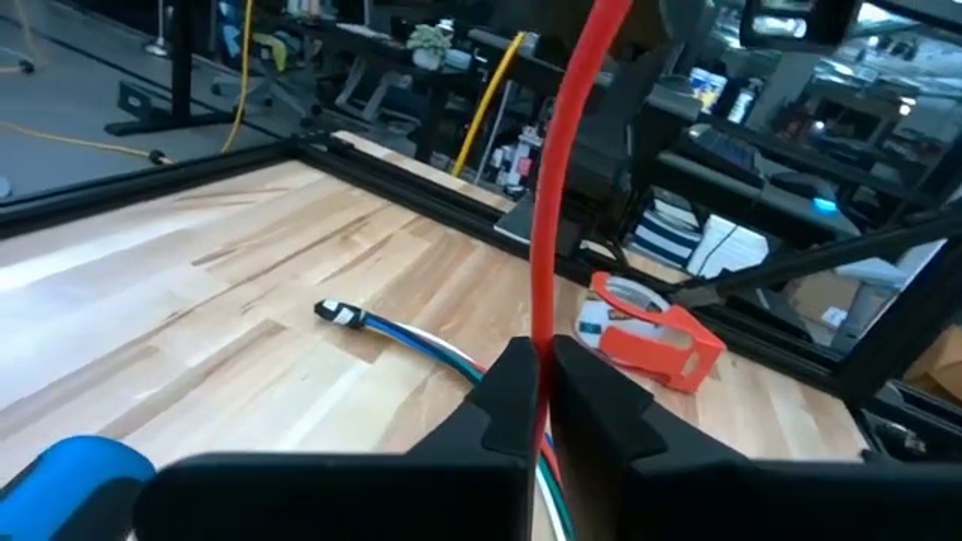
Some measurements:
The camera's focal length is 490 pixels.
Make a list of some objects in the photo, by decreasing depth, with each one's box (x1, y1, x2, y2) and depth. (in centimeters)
office chair: [210, 2, 322, 128]; 301.9 cm
black keyboard: [678, 128, 767, 189]; 91.5 cm
red tape dispenser: [576, 272, 726, 392]; 44.3 cm
blue cylindrical object: [0, 436, 156, 541]; 12.8 cm

